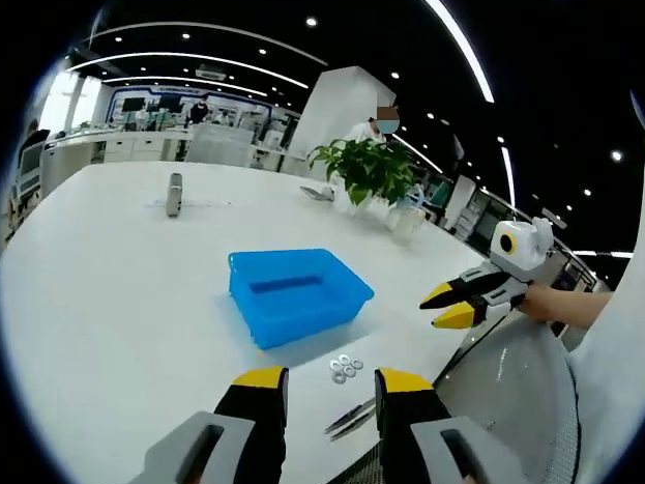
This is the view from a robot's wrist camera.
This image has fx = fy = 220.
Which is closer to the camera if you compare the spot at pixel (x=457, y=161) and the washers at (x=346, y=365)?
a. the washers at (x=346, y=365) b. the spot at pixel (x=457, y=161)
a
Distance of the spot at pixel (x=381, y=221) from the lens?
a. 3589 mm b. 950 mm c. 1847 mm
b
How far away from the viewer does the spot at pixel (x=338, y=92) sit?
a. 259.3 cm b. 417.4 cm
a
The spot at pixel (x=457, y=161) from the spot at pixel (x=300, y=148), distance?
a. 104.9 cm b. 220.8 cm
b
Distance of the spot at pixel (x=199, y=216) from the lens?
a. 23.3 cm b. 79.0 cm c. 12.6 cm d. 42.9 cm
d
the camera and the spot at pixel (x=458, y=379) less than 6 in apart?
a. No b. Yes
a
